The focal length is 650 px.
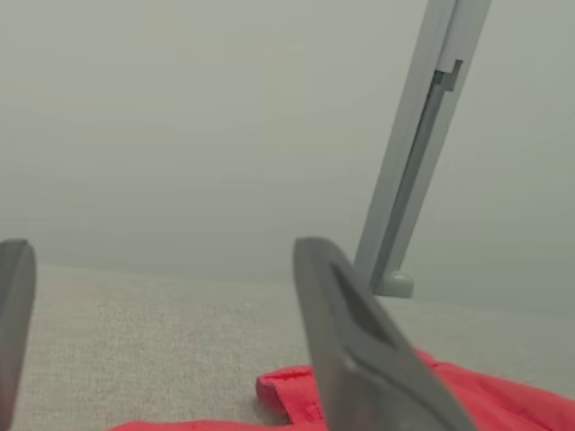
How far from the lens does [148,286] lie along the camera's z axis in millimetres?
431

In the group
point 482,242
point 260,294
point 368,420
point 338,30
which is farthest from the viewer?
point 482,242

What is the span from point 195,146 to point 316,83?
0.143m

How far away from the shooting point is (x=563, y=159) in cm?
80.8

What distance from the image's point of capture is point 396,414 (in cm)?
7.6

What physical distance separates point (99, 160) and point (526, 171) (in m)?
0.488

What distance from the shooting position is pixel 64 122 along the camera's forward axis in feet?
2.140

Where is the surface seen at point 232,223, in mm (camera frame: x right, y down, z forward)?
(-62, 9, 745)

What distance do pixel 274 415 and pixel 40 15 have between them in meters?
0.467

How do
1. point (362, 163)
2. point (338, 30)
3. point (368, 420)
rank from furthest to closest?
point (362, 163), point (338, 30), point (368, 420)

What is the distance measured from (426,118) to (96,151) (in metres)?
0.365

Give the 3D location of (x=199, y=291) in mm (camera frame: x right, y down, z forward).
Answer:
(-59, 51, 438)

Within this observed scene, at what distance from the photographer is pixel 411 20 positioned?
2.291ft

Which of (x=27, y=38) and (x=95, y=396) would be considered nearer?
(x=95, y=396)

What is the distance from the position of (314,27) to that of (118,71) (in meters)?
0.203

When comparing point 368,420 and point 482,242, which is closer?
point 368,420

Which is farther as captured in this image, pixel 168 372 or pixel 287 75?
pixel 287 75

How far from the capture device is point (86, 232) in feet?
2.321

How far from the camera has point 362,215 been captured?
78.0 cm

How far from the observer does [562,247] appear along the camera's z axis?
33.85 inches

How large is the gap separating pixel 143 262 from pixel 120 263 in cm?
2.6

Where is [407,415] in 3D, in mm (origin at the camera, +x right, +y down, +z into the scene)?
(13, 22, 75)

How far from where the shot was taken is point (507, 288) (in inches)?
34.33
